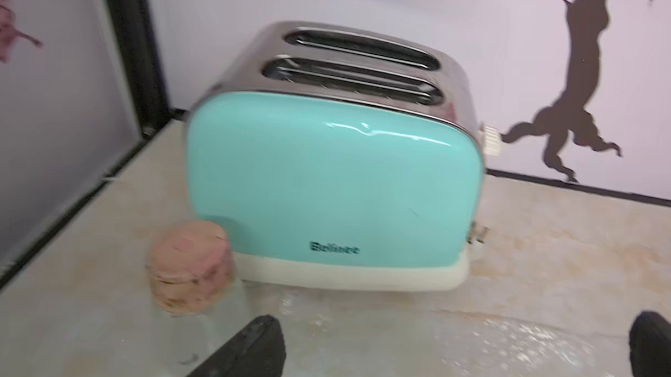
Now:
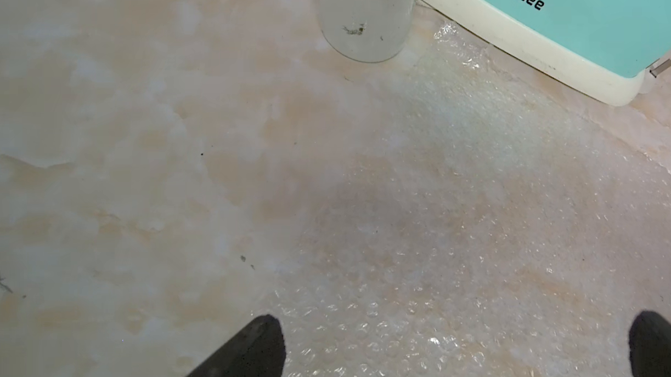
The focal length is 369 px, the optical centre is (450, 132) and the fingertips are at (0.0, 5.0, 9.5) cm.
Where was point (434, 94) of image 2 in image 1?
[288, 367]
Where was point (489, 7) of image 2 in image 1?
[318, 265]
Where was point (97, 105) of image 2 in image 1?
out of view
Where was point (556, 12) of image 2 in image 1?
[371, 248]
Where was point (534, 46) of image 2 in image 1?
[368, 276]
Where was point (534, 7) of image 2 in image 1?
[353, 253]
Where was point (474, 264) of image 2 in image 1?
out of view
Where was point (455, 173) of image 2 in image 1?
out of view
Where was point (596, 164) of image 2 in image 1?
[453, 351]
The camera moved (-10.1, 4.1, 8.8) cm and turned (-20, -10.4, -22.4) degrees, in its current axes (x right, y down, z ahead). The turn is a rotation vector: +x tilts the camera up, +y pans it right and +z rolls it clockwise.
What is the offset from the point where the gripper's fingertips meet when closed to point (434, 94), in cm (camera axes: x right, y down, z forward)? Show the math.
Match in image 1: (288, 367)
Lens distortion: small
Corrected for the turn = (288, 367) rotated by (20, 10.4, 22.4) degrees = (334, 156)
Parallax in x = 334 - 434 = -100 px
Pixels from centre = 334 - 450 = -116 px
Depth = (focal length × move right - pixels from centre × move ahead) / parallax = (369 × (-10.1) - (-116) × 8.8) / (-100) = (-3726.9 - (-1020.8)) / (-100) = -2706.1 / (-100) = 27.1 cm
Right of the camera ≈ -1.2 cm
Down from the camera ≈ -2.6 cm
From the fingertips = (right, down, depth) - fingertips = (-1.2, -2.6, 27.1) - (0.0, 5.0, 9.5) = (-1.2, -7.6, 17.6) cm
Between the fingers? no
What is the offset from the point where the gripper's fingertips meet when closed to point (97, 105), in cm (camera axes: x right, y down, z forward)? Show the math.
Match in image 1: out of view, so can't triangulate
Estimated depth ≈ 19.6 cm
Right of the camera ≈ -18.9 cm
Down from the camera ≈ -1.3 cm
From the fingertips = (right, down, depth) - fingertips = (-18.9, -1.3, 19.6) - (0.0, 5.0, 9.5) = (-18.9, -6.3, 10.1) cm
Between the fingers? no
